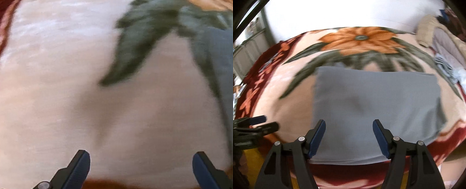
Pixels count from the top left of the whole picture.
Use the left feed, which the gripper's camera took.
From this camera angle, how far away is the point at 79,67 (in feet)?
0.566

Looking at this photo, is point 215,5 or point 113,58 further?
point 215,5

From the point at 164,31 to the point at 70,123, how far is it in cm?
16.9

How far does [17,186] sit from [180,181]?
0.156 meters

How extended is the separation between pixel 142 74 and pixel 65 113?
0.290ft

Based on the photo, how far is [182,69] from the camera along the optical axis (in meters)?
0.180

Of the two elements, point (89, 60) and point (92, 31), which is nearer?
point (89, 60)

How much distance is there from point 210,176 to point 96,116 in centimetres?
10.8

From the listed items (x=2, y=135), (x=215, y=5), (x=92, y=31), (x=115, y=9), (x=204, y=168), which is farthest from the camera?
(x=215, y=5)

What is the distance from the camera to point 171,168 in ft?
0.442

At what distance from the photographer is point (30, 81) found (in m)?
0.162

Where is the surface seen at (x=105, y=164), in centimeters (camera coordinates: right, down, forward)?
(-1.1, 6.0, 13.3)

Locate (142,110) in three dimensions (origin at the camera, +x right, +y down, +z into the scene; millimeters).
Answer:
(24, 15, 155)

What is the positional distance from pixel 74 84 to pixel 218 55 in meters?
0.190

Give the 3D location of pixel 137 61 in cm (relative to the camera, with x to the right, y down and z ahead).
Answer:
(2.3, -3.7, 18.1)

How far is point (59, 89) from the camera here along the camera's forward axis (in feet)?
0.523

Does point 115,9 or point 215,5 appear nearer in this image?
point 115,9

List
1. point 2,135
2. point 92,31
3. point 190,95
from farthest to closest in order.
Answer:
point 92,31 > point 190,95 > point 2,135

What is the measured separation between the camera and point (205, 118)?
0.513 ft

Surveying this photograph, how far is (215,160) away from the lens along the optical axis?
13.8 centimetres

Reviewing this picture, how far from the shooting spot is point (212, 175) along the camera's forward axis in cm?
7.1

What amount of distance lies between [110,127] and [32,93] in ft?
0.290

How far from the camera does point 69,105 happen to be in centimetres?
15.3
